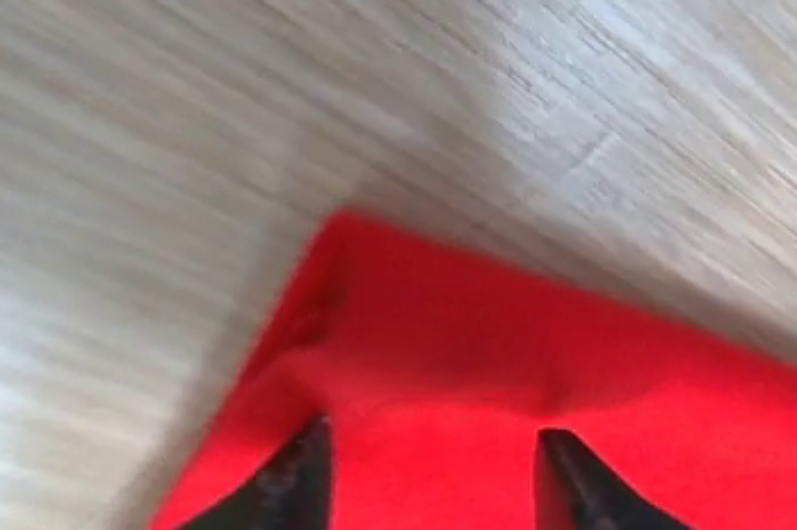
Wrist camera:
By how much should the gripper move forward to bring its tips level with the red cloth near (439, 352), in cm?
1.0 cm
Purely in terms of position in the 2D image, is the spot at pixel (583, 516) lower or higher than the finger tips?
lower
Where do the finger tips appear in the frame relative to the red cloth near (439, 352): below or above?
below
